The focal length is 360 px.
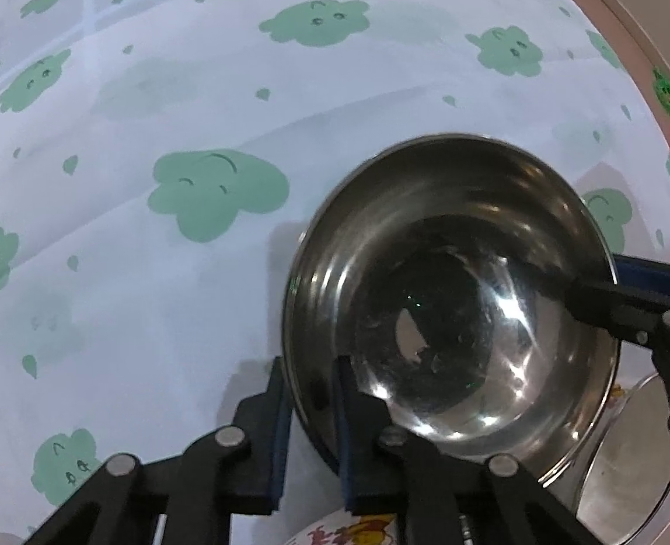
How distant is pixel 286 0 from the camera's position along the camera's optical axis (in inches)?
7.04

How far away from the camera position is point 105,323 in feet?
0.47

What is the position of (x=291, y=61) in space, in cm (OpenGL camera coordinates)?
(-2.2, 11.6, -17.2)

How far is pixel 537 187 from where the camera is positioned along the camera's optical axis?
0.12 metres

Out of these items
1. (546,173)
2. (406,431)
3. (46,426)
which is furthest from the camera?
(46,426)

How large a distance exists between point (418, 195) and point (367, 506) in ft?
0.34

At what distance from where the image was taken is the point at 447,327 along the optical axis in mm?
142

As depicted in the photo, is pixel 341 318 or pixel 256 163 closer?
pixel 341 318

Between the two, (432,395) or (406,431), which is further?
(432,395)

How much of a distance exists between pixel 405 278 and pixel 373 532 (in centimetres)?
9.8

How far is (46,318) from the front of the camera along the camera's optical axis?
0.14 meters

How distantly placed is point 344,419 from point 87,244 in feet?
0.49

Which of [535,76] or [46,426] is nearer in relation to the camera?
[46,426]

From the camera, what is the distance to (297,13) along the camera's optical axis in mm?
178

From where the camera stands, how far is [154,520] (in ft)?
0.20

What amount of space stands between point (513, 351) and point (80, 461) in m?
0.22

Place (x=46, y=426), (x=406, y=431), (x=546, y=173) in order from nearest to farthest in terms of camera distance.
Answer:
(x=406, y=431)
(x=546, y=173)
(x=46, y=426)

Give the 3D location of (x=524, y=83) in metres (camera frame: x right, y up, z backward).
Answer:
(0.125, 0.122, -0.185)

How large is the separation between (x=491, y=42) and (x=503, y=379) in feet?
0.68

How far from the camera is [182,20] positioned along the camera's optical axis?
0.561ft

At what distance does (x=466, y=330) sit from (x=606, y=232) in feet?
0.43

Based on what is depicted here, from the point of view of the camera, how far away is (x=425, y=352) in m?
0.14

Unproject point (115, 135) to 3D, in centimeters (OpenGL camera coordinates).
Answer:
(-11.7, 7.5, -15.7)
